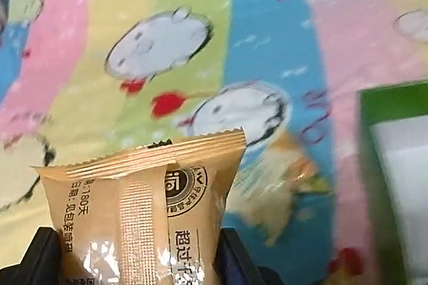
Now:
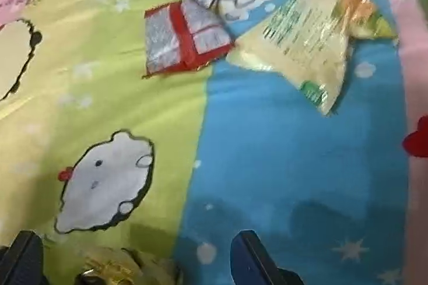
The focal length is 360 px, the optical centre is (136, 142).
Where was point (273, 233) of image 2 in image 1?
out of view
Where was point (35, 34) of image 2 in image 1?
[49, 153]
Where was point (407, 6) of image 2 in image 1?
[348, 162]
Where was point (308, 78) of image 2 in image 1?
[260, 221]
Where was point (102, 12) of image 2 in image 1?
[109, 145]
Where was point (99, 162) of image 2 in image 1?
hidden
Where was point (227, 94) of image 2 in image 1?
hidden
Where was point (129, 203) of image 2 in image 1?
out of view
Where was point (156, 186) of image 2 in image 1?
out of view
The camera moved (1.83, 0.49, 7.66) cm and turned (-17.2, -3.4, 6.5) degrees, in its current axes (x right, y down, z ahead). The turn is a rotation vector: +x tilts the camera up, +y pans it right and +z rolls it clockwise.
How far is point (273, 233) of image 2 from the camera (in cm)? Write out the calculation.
Same point in image 1: out of view, so can't triangulate
Estimated depth ≈ 16.3 cm
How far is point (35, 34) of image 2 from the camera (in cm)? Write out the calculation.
Same point in image 1: (49, 153)
Lens distortion: too large to triangulate
Estimated depth ≈ 35.3 cm
